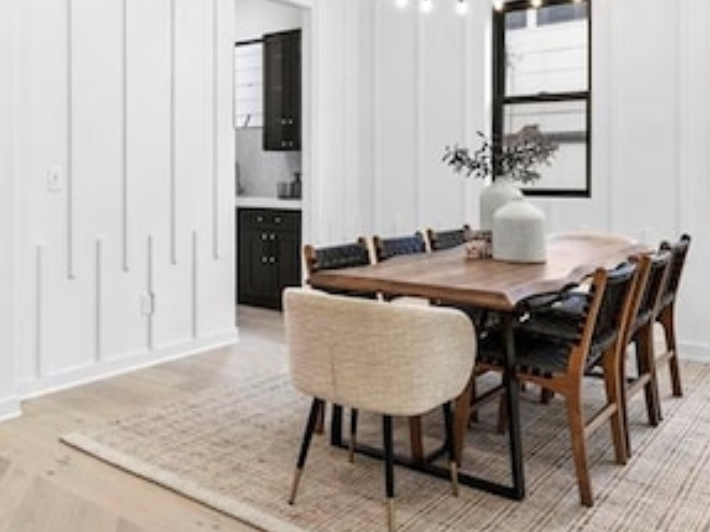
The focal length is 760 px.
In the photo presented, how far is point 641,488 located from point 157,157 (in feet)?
9.31

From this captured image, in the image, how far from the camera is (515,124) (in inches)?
222

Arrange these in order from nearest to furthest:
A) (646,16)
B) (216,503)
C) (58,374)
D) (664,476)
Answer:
(216,503) → (664,476) → (58,374) → (646,16)

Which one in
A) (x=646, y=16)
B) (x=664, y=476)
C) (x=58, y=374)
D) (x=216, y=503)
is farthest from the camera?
(x=646, y=16)

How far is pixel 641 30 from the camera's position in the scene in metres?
5.02

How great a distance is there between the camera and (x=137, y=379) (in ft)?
13.2

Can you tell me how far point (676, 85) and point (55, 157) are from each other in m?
3.72

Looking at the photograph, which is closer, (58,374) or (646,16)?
(58,374)

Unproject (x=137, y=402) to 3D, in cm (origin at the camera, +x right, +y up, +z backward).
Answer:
(-107, -66, -366)

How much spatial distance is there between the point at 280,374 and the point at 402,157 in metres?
2.35

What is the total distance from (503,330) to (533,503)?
1.88 ft

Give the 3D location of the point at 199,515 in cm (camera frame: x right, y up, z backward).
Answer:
(-52, -81, -255)

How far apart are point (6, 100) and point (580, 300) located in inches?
107

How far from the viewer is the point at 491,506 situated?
2773mm

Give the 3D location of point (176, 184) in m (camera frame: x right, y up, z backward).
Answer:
(-1.07, 0.49, -4.43)

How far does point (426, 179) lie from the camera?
5873mm

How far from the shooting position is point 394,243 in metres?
3.82

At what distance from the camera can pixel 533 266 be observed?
11.0ft

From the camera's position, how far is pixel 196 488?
271 cm

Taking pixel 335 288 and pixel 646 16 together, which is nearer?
pixel 335 288

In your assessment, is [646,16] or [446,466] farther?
[646,16]

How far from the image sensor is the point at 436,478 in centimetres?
296

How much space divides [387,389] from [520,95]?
12.1 ft
